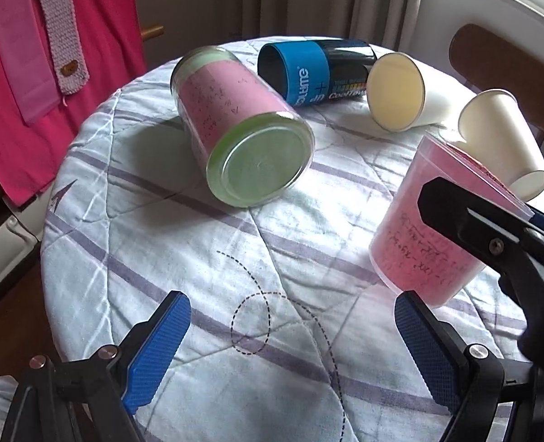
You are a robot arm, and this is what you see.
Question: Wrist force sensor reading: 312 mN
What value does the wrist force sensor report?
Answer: 312 mN

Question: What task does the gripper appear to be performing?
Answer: Grasping a pink cylindrical object

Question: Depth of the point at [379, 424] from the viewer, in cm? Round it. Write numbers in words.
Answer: Ten centimetres

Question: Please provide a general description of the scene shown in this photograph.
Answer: Several cylindrical objects, including pink, cream, and blue-and-black ones, rest on a pale surface with a marble-like pattern. Dark gripper parts extend into the view from the lower edge and the right side. A bright pinkish-red fabric item with a strap or zipper-like detail is visible at the upper left.

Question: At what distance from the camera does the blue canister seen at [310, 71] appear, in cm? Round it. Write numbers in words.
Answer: Twenty-one centimetres

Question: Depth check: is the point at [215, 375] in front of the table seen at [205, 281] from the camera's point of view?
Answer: Yes

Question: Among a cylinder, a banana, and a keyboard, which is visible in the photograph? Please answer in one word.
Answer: Cylinder

